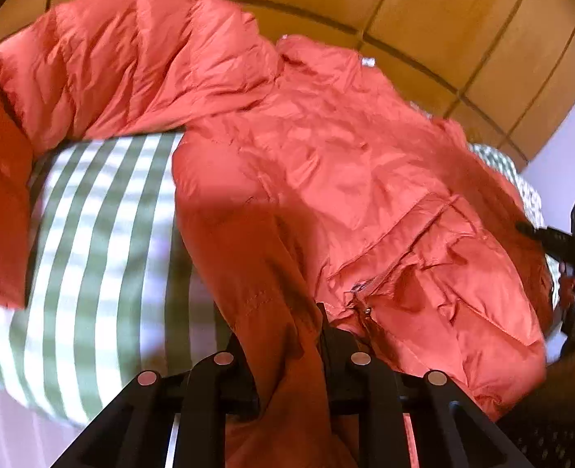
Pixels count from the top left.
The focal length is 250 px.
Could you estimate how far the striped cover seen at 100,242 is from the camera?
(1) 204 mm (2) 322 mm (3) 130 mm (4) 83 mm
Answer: (3) 130 mm
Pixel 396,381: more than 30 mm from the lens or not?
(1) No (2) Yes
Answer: (2) Yes
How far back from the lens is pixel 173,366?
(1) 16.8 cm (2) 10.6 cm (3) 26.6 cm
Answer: (2) 10.6 cm
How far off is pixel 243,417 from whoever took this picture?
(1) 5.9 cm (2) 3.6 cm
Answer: (1) 5.9 cm
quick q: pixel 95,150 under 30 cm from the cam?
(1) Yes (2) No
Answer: (1) Yes
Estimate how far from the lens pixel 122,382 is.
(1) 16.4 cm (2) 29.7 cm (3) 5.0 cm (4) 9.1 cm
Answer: (4) 9.1 cm
